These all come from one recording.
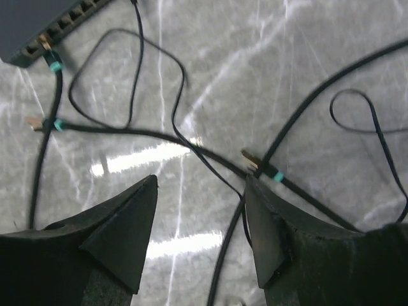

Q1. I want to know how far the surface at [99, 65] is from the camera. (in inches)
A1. Looks like 10.1 inches.

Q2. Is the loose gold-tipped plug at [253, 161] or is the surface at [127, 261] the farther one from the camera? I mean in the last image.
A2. The loose gold-tipped plug at [253, 161] is the more distant one.

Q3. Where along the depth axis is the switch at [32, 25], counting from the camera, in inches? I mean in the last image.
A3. 9.5 inches, roughly.

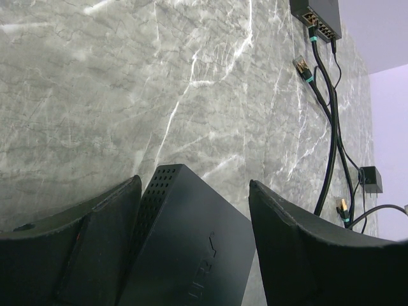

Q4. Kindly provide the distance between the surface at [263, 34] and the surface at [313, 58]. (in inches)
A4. Just about 6.2 inches.

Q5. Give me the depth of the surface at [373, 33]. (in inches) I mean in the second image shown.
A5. About 23.8 inches from the camera.

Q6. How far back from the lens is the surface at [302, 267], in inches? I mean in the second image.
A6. Around 2.7 inches.

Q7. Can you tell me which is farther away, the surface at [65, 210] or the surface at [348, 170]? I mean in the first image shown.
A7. The surface at [65, 210] is farther.

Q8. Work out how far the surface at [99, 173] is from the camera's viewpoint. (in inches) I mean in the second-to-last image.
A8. The camera is 10.3 inches from the surface at [99, 173].

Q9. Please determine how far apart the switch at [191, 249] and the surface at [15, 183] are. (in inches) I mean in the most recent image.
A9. It comes to 3.9 inches.

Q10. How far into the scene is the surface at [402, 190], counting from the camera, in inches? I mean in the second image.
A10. Its depth is about 26.0 inches.

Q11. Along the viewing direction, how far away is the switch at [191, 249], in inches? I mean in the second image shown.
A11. Approximately 6.0 inches.

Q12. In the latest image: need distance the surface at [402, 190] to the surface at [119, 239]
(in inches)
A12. Straight line: 31.2 inches.

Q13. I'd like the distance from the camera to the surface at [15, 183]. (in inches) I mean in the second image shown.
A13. The camera is 4.4 inches from the surface at [15, 183].

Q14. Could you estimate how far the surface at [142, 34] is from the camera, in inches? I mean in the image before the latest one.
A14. Depth: 9.7 inches.

